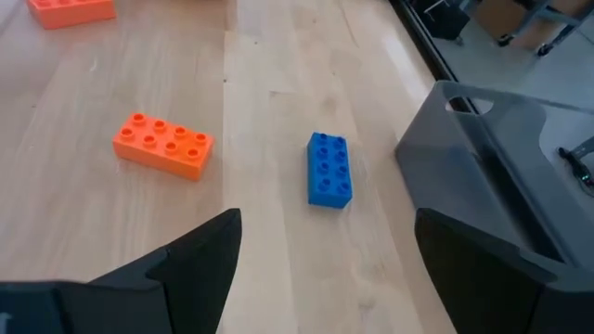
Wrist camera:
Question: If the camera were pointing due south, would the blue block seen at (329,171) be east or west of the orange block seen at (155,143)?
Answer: West.

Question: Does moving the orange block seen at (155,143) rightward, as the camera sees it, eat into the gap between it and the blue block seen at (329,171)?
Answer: Yes.

